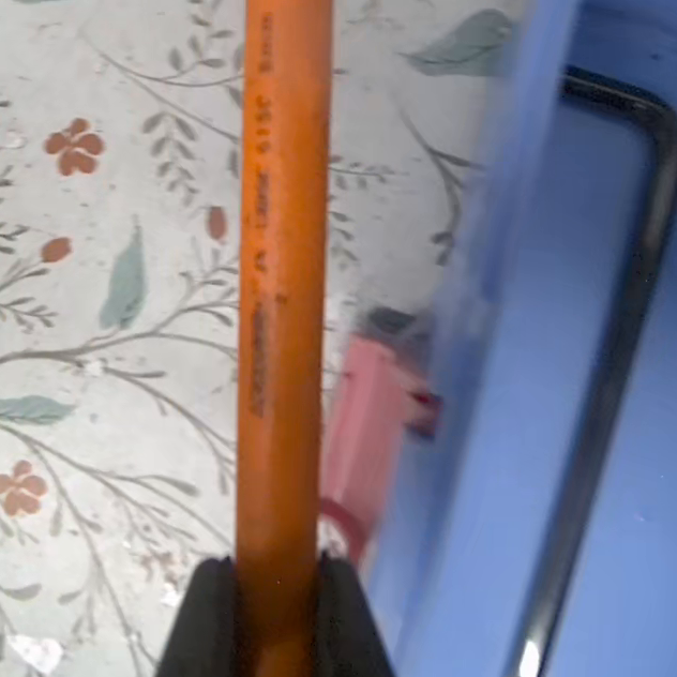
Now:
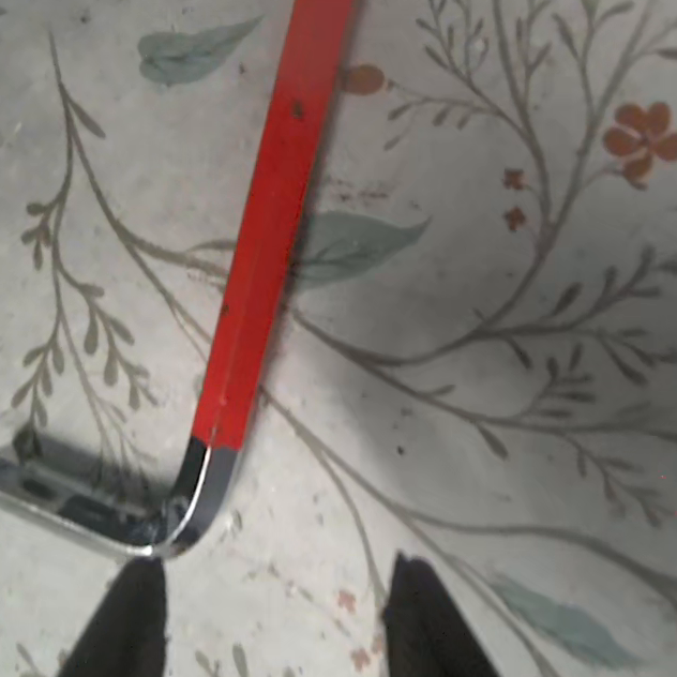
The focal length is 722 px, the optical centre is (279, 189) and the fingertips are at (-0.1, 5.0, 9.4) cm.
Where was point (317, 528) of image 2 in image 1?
out of view
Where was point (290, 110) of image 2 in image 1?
out of view
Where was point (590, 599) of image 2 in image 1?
[35, 386]
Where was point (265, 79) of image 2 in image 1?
out of view
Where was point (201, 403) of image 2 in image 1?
out of view
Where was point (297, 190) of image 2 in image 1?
out of view
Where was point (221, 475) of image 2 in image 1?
out of view
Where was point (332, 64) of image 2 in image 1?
out of view
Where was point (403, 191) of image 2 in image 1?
out of view
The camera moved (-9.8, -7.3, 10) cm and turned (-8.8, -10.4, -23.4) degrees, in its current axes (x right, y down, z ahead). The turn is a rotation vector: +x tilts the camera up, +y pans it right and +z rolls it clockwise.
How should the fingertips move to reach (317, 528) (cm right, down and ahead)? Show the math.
Same point in image 1: out of view, so can't triangulate
Depth ≈ 14.1 cm
Right of the camera ≈ 0.8 cm
Down from the camera ≈ 6.2 cm
Offset = (right, down, depth) - fingertips = (0.8, 6.2, 14.1) - (-0.1, 5.0, 9.4) = (0.9, 1.2, 4.7) cm
Between the fingers? no
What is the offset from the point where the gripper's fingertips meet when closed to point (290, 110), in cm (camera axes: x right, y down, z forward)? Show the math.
Same point in image 1: out of view, so can't triangulate
Depth ≈ 12.9 cm
Right of the camera = (x - centre x) × depth / focal length = (290 - 279) × 12.9 / 722 = 0.2 cm
Down from the camera = (y - centre y) × depth / focal length = (110 - 189) × 12.9 / 722 = -1.4 cm
Offset = (right, down, depth) - fingertips = (0.2, -1.4, 12.9) - (-0.1, 5.0, 9.4) = (0.3, -6.4, 3.5) cm
Between the fingers? no
